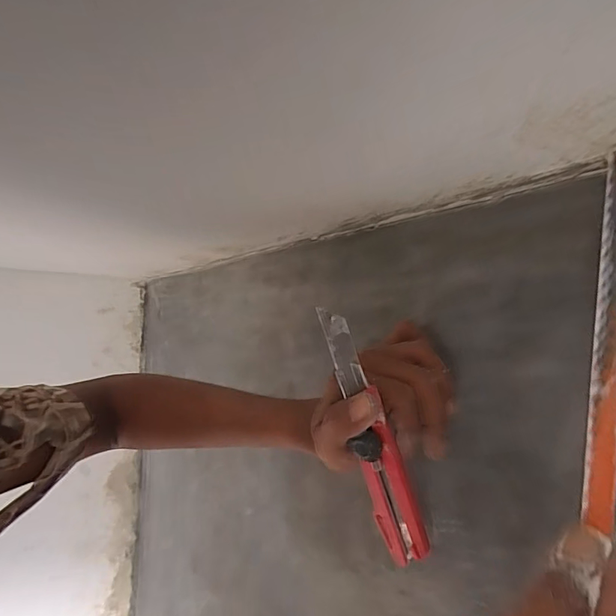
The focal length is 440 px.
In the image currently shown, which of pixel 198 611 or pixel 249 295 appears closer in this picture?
pixel 249 295

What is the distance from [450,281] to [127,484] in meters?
1.028

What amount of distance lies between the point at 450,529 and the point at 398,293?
16.8cm

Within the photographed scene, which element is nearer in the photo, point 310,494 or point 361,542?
point 361,542

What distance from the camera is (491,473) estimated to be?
26.8 cm

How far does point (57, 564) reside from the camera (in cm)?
99.8

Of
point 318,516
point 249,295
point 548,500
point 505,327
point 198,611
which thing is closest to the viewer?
point 548,500

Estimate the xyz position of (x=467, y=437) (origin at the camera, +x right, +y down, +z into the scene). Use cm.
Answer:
(10.1, 8.2, 28.2)

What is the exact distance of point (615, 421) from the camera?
18.8cm

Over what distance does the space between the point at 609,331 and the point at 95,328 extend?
106.5cm

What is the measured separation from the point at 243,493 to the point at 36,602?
768mm

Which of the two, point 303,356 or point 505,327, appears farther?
point 303,356

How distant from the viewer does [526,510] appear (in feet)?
0.813

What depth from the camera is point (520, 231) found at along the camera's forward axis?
260mm

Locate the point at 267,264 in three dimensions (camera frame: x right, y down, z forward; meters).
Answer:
(-0.050, -0.053, 0.542)

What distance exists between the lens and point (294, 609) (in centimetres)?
45.7

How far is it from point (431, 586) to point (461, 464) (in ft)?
0.299

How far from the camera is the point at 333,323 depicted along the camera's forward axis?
0.261m

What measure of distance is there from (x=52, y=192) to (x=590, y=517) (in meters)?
0.509

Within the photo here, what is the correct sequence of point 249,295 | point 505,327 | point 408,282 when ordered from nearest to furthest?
point 505,327 → point 408,282 → point 249,295

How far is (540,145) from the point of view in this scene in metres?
0.201

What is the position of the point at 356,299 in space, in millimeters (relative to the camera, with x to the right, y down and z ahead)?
(43, -8, 392)

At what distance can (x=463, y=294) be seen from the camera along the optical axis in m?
0.293
